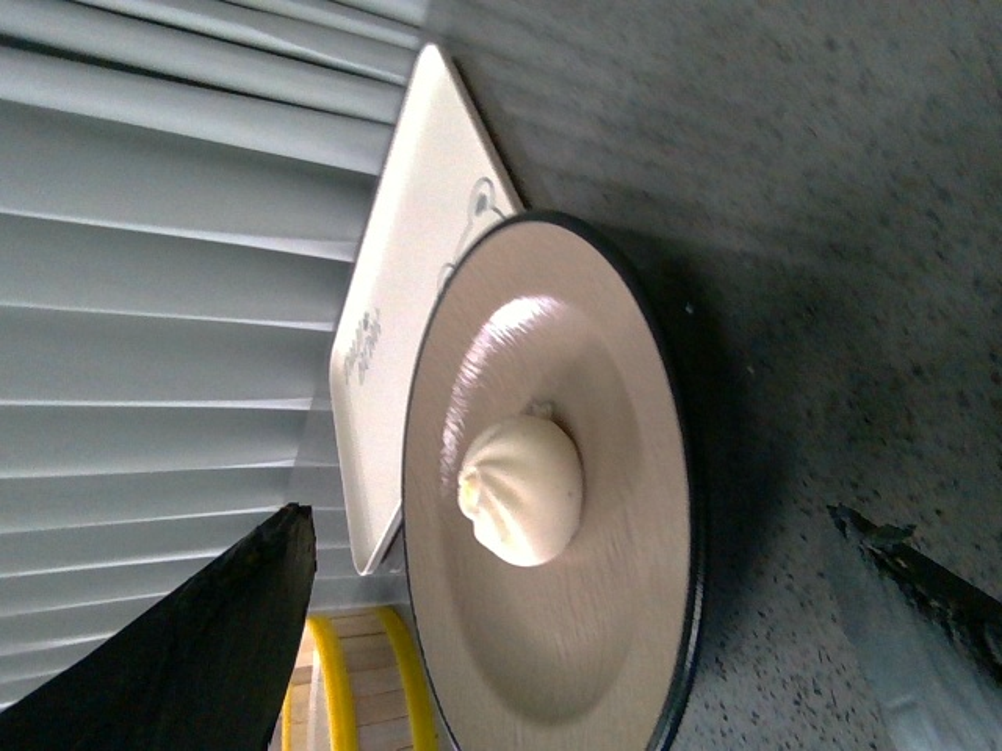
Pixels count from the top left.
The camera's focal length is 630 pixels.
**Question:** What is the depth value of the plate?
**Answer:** 21.3 cm

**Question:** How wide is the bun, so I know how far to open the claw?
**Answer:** 4.8 cm

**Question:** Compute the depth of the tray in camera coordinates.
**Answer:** 50.4 cm

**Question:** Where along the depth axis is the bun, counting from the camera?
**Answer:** 22.5 cm

